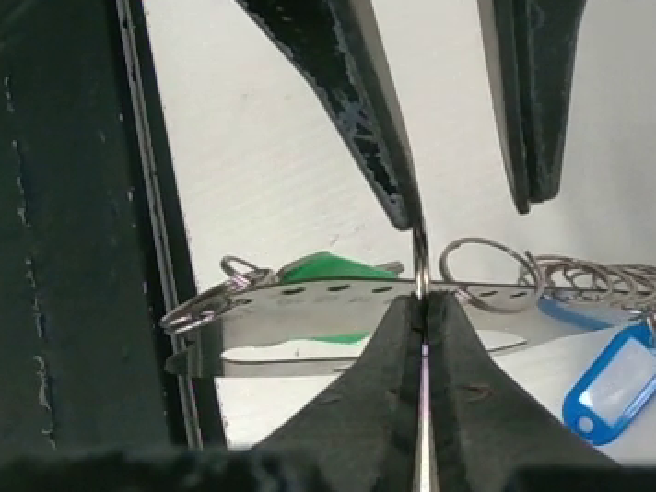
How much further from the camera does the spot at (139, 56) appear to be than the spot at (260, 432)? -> 2.4 inches
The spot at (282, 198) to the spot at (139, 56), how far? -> 4.5 inches
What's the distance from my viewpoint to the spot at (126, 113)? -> 15.6 inches
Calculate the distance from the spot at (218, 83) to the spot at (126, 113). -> 2.2 inches
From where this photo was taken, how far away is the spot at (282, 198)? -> 13.6 inches
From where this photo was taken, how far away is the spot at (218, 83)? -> 14.5 inches
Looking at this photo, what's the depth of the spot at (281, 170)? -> 13.6 inches
